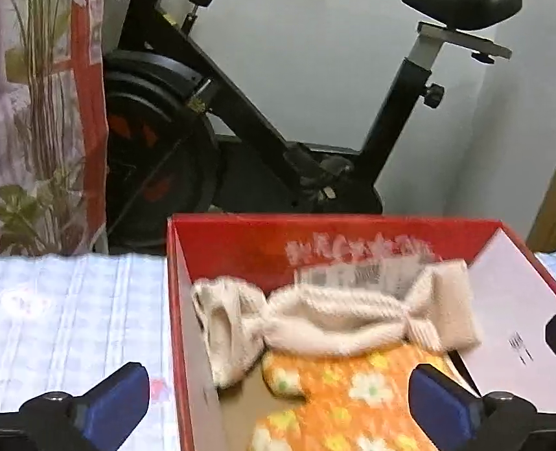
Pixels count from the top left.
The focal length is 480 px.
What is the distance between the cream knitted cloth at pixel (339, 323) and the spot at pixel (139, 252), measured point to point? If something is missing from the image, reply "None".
0.942 metres

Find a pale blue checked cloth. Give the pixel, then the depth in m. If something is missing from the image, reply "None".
(28, 323), 0.412 metres

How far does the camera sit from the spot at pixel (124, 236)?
1.218 metres

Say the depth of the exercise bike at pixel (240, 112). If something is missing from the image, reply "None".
1.040 metres

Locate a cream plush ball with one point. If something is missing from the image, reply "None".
None

